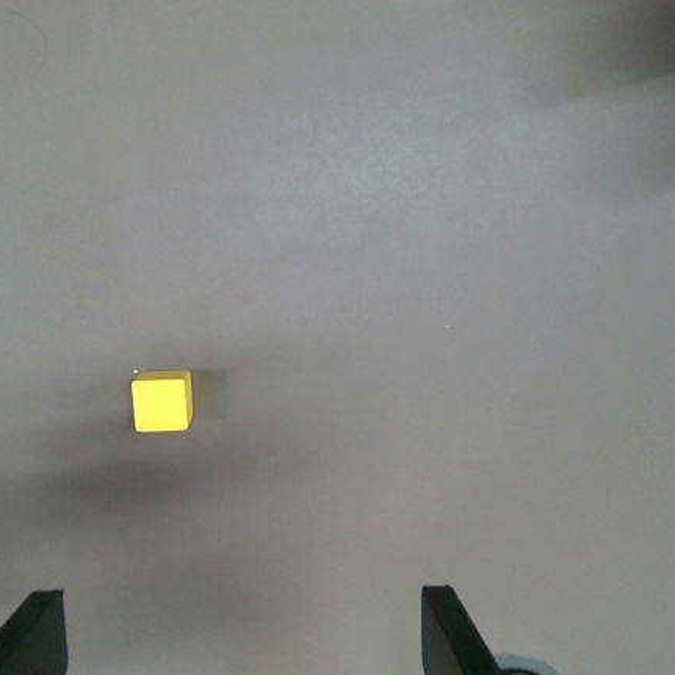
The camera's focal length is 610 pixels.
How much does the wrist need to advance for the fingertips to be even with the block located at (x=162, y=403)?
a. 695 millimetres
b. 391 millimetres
b
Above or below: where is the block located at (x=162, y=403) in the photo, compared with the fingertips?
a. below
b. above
b
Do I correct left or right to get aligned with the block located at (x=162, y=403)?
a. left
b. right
a
